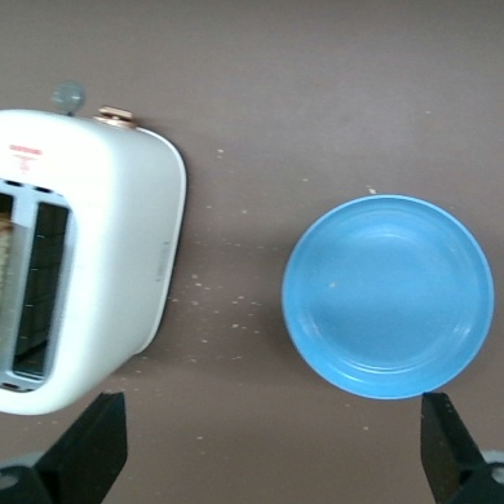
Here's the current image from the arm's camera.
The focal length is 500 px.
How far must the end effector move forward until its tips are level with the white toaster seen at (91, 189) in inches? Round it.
Depth-wise, along the approach, the white toaster lies in front of the fingers by 7 in.
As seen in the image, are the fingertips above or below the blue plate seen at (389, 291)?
In the image, the fingertips are below the blue plate seen at (389, 291).
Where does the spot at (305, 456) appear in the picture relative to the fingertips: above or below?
In the picture, the spot at (305, 456) is below the fingertips.
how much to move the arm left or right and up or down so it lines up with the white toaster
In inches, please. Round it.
You point straight at the white toaster after moving 5 in left and 2 in up.
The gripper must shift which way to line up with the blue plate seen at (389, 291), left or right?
From the hand's current position, the blue plate is to the right.
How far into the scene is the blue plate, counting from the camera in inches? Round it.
From where the picture was taken, the blue plate is about 19 in away.
